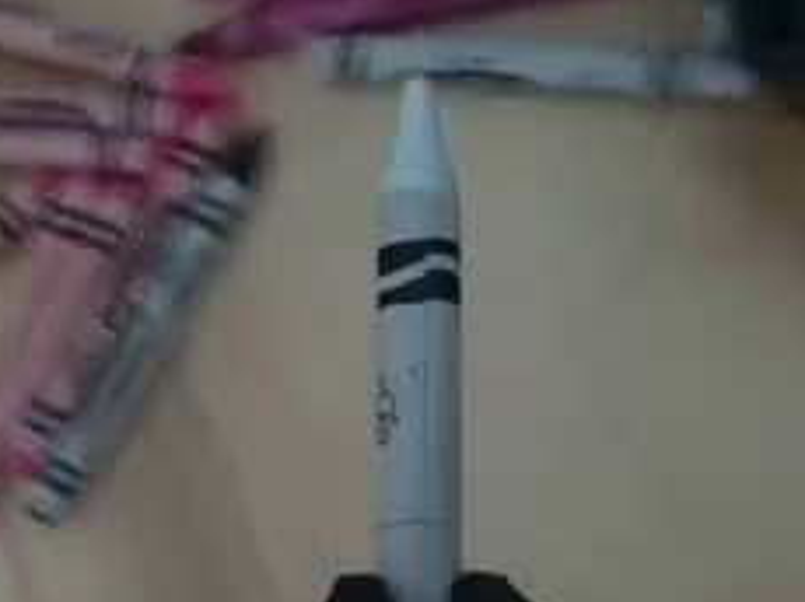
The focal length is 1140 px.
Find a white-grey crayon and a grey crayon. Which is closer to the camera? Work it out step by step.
White-grey crayon: pixel (418, 257), depth ≈ 10.4 cm
Grey crayon: pixel (152, 313), depth ≈ 23.1 cm
Depths: 10.4 < 23.1
Closer to the camera: white-grey crayon
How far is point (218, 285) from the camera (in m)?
0.232
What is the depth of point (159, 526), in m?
0.229
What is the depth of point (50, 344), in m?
0.237
